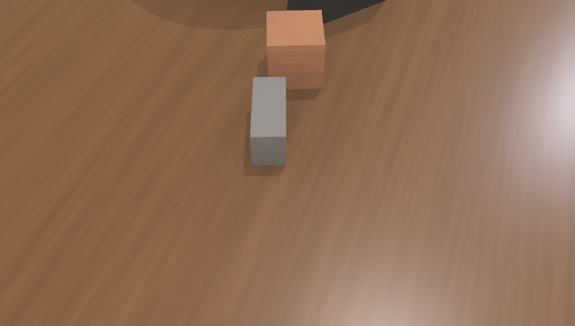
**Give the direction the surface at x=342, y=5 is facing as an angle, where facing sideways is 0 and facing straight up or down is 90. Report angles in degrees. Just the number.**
0

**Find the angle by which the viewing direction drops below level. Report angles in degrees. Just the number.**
50

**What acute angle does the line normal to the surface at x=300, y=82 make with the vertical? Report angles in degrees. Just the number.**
90

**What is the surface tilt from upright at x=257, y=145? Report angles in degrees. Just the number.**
0

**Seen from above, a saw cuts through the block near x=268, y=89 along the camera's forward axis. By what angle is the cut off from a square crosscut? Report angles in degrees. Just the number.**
90

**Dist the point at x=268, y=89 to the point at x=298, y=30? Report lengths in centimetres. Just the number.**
4.2

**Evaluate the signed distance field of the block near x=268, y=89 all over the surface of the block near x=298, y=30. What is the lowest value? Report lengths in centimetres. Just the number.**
1.3

